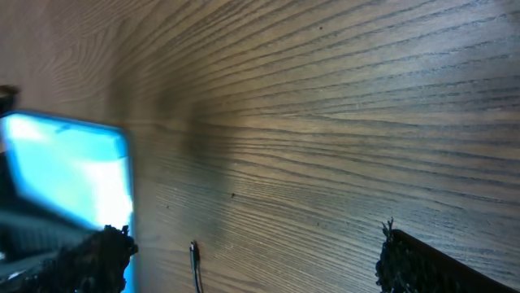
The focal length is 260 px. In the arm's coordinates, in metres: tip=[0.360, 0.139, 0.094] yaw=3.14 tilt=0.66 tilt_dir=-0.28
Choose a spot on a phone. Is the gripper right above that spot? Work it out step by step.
Phone: at (69, 163)
Where the gripper would land: (351, 166)
Error right in the image ≈ -0.123 m
Error up in the image ≈ 0.009 m
Image right, in the arm's axes = (cos(yaw), sin(yaw)) = (cos(3.14), sin(3.14)) = (-1.000, 0.002)
Image up, in the arm's axes = (-sin(yaw), cos(yaw)) = (-0.002, -1.000)
Move = error right × image right + error up × image up = -0.123 × (-1.000, 0.002) + 0.009 × (-0.002, -1.000) = (0.123, -0.009) m
New position = tip + move = (0.360, 0.139) + (0.123, -0.009) = (0.483, 0.130) m
Distance to move = √(0.123² + (-0.009)²) = 0.123 m
Lined up (within 0.02 m)? 0.123 ≥ 0.02, so no
